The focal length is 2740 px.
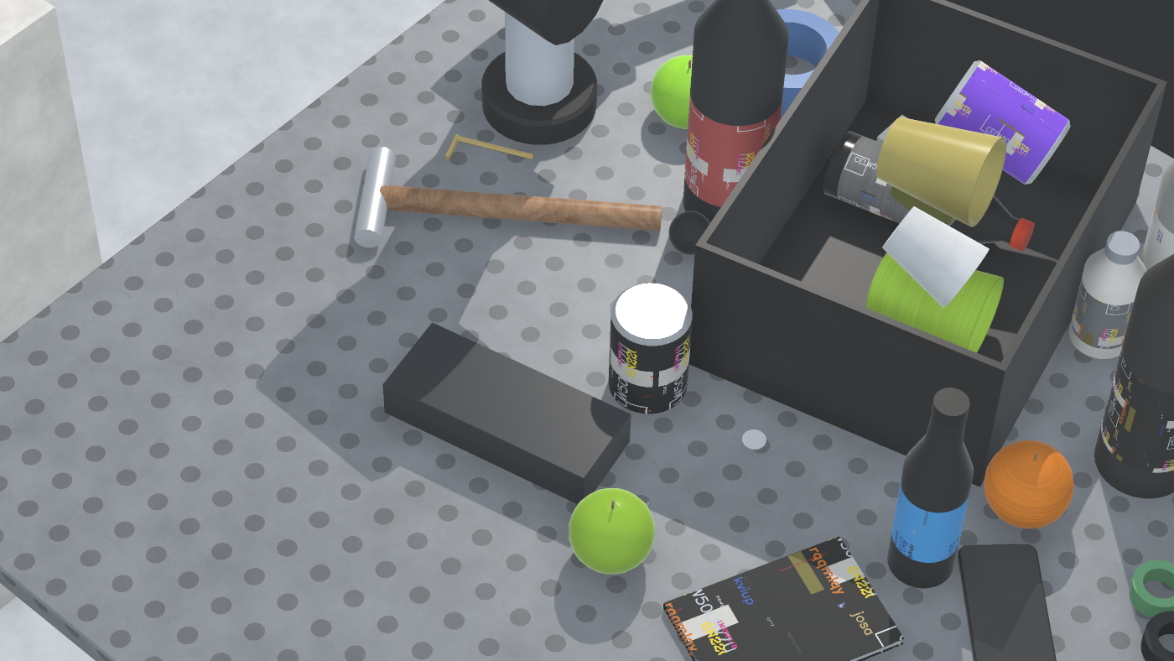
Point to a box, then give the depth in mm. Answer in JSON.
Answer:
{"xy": [506, 413], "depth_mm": 2493}

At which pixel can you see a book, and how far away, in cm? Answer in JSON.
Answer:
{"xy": [787, 612], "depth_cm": 240.2}

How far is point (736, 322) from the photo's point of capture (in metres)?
2.508

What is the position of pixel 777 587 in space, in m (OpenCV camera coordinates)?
(0.168, 0.227, 2.419)

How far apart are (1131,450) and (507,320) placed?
1.965ft

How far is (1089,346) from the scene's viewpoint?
8.510 ft

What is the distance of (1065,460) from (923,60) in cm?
48.3

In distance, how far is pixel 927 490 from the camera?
91.52 inches

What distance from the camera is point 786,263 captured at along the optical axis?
2667 mm

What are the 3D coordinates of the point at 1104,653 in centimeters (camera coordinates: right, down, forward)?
(45.2, 28.1, 239.2)

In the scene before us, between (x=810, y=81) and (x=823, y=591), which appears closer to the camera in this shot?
(x=823, y=591)

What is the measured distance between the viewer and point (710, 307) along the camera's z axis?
2512mm

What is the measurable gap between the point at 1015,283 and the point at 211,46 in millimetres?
1714

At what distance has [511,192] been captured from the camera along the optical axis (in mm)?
2724

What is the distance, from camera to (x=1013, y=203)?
8.931 feet

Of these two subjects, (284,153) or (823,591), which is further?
(284,153)

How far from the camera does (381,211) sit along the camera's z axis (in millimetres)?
2675

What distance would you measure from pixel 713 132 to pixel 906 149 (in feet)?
0.614

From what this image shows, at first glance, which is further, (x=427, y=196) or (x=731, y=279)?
(x=427, y=196)
